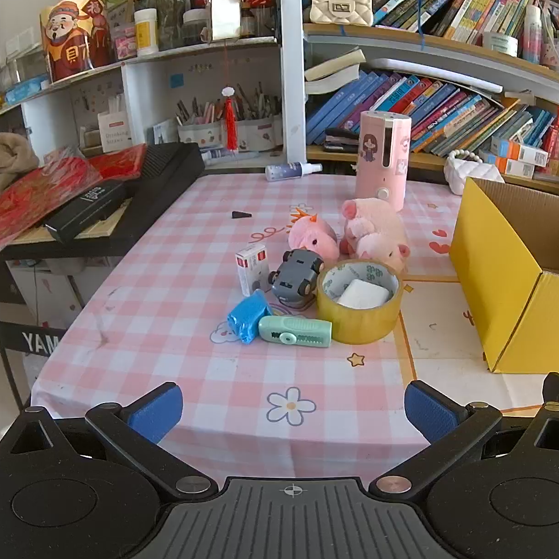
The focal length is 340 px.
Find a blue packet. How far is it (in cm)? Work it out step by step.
Pixel: (248, 317)
Edges: (233, 333), (267, 300)
Size in the image = sqrt((267 - 233)^2 + (333 - 300)^2) = 47 px
True size: about 4.6 cm
Distance = focal length * true size / size in the image = 340 * 4.6 / 47 = 33.3 cm
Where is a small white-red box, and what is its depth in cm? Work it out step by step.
Pixel: (252, 268)
Edges: (237, 272), (268, 266)
Size in the image = sqrt((268 - 237)^2 + (272 - 266)^2) = 32 px
True size: about 3.4 cm
Distance = focal length * true size / size in the image = 340 * 3.4 / 32 = 36.1 cm
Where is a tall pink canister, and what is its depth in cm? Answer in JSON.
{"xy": [382, 160], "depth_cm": 47.8}
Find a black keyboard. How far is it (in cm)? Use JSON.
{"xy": [142, 182], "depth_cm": 57.9}
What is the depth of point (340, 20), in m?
0.488
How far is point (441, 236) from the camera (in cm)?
48.7
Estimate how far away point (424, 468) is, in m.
0.065
